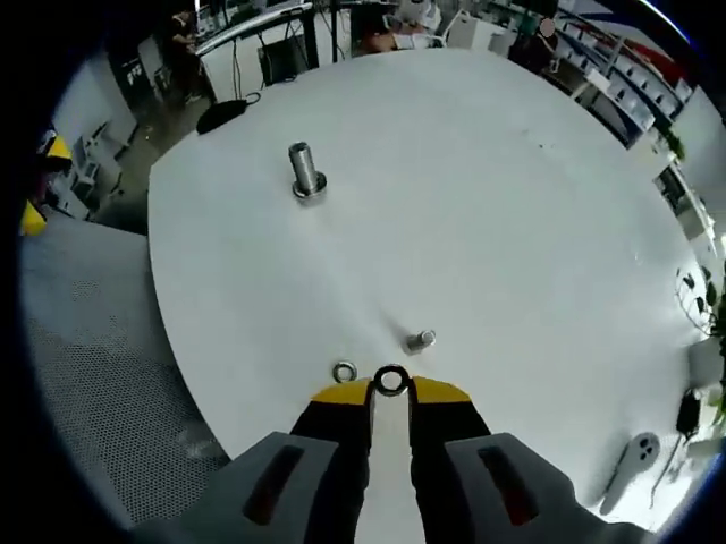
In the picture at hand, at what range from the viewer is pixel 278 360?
0.177m

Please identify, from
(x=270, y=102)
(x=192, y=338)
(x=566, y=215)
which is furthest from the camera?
(x=270, y=102)

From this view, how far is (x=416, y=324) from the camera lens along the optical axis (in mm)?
192

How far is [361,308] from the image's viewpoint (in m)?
0.196

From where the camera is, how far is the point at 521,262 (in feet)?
0.711

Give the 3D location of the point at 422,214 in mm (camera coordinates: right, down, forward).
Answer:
(42, -58, 232)

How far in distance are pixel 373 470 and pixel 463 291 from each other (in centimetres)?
17.4

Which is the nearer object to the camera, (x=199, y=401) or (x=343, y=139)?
(x=199, y=401)

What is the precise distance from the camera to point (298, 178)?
0.672 ft

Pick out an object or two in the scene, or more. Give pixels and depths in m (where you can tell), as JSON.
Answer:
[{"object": "stud", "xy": [421, 339]}, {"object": "table", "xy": [511, 227], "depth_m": 0.232}, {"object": "washer", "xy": [391, 381]}]

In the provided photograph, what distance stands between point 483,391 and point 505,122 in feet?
1.365

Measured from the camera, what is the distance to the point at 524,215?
24.0cm

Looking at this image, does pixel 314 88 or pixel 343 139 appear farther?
pixel 314 88

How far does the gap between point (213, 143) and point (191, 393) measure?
0.374 meters

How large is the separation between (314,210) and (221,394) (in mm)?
203

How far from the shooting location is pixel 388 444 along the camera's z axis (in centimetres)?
15.5

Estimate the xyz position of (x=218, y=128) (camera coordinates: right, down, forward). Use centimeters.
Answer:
(-29.9, -26.7, 30.7)

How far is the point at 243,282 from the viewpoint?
0.201 meters
